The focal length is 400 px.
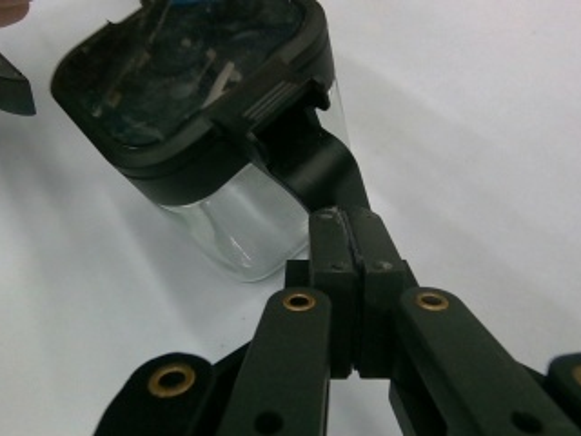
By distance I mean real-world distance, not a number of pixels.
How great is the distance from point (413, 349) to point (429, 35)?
0.691 ft

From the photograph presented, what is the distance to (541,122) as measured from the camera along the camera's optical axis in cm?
17.3

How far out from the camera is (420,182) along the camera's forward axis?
17.5 centimetres

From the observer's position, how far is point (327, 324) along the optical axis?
6.4cm

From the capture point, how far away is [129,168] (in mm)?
103

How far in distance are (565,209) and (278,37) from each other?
0.129 meters

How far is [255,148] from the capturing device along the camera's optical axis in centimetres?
9.3

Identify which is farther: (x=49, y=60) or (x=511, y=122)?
(x=49, y=60)

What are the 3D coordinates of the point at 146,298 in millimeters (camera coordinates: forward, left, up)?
(182, 65, -37)

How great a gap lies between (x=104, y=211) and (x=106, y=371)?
8.6 centimetres

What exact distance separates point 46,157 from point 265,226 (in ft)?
0.615

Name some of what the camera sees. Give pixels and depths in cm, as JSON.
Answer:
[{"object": "black handle", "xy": [318, 164], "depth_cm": 10.1}]

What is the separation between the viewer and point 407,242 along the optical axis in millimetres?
162

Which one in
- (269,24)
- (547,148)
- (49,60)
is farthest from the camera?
(49,60)

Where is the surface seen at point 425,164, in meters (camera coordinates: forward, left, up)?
(0.179, -0.062, 0.025)

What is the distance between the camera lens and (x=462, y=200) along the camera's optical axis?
165 mm

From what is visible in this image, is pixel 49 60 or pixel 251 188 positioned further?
pixel 49 60

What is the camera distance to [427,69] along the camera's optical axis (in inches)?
8.19
